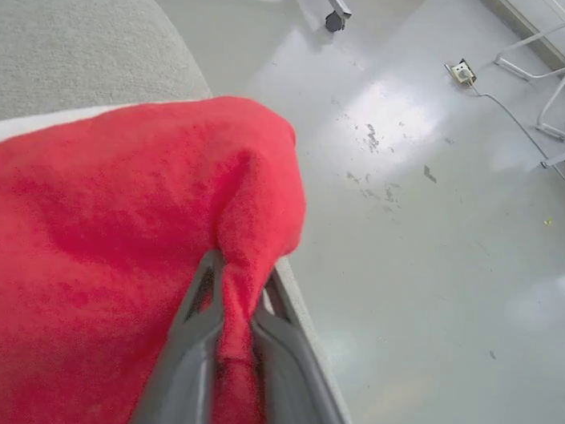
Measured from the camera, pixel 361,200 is 105.5 centimeters away.
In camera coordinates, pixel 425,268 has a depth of 108.8 centimeters.
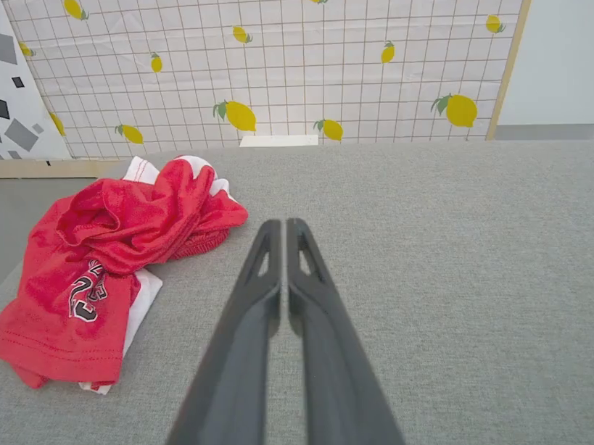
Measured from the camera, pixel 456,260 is 29.6 centimeters away.
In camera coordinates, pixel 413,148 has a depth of 46.7 centimeters.
